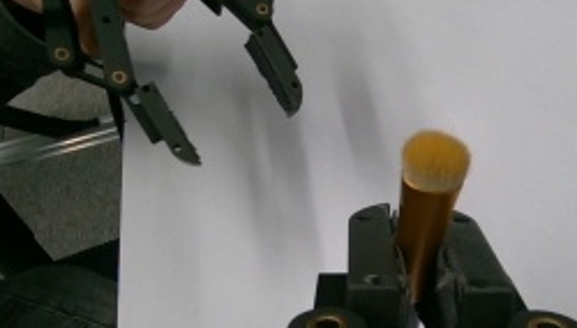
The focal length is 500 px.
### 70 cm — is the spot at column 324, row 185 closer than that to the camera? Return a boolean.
True

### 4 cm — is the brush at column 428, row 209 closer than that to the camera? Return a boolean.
False

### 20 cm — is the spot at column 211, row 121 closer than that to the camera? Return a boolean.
False

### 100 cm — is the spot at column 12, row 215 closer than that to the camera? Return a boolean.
True

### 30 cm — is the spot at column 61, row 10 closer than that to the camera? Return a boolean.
True

